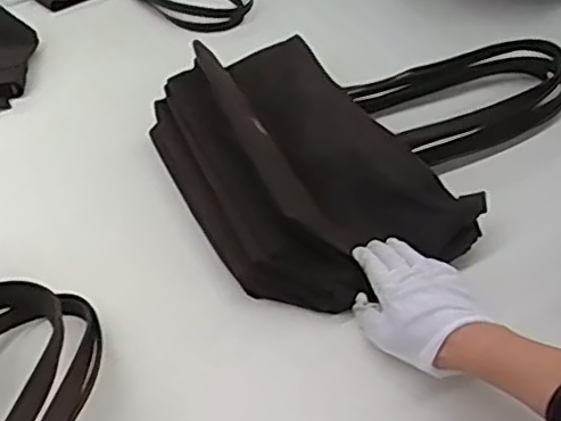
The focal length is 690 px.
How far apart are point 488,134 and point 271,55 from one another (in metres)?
0.28

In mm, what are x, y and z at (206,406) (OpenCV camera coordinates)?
(-62, 164, 572)

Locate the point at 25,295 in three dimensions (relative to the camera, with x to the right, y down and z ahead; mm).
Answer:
(-230, 76, 616)

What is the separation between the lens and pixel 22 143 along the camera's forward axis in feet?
2.90

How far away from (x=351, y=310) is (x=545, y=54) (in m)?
0.46

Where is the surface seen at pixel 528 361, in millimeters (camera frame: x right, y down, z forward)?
(180, 110, 504)

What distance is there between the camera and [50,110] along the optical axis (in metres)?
0.92

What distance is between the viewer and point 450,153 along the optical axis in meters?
0.77

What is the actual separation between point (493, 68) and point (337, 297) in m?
0.43

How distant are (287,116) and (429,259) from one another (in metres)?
0.25

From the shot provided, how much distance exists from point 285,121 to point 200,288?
0.23 m

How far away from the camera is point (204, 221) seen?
697mm

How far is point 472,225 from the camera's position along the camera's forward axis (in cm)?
65.5

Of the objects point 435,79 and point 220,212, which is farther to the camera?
point 435,79

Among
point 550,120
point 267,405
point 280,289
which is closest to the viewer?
point 267,405

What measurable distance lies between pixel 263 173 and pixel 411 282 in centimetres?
17.0

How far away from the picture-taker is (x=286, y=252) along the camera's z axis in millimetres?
611

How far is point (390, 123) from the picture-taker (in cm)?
86.2

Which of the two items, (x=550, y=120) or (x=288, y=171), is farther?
(x=550, y=120)

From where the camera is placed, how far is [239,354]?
59.9 cm

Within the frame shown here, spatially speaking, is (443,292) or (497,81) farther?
(497,81)

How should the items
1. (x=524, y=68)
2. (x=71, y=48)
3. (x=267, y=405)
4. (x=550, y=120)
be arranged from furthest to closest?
1. (x=71, y=48)
2. (x=524, y=68)
3. (x=550, y=120)
4. (x=267, y=405)

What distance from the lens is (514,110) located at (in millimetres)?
794
